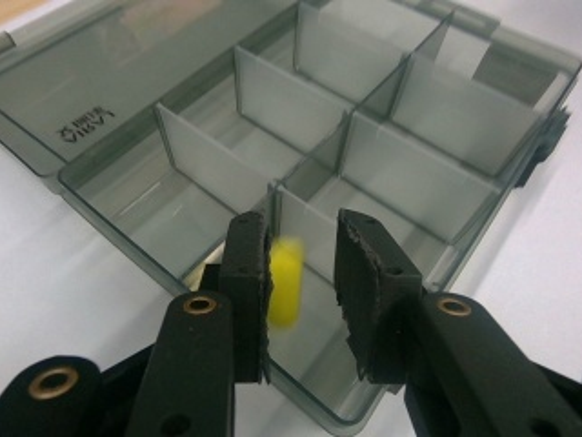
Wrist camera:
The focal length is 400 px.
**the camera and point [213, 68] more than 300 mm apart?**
no

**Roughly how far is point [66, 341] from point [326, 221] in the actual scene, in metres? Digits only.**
0.111

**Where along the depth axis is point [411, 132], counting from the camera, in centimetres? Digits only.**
21.2

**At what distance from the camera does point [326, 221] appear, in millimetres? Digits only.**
137

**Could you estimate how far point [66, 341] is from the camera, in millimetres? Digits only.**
148

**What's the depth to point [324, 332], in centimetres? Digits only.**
15.6

